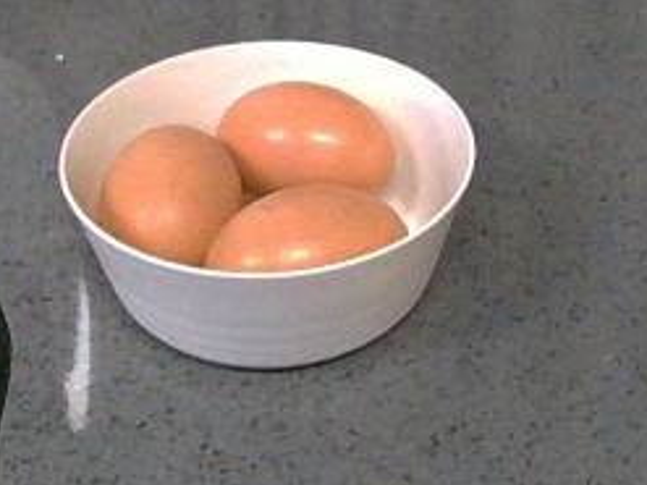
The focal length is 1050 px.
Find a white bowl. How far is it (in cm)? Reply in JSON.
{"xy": [229, 318], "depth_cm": 27.1}
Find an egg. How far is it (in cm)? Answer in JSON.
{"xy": [171, 192], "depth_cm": 29.6}
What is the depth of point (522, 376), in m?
0.288
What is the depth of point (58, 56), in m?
0.451
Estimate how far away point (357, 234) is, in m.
0.280
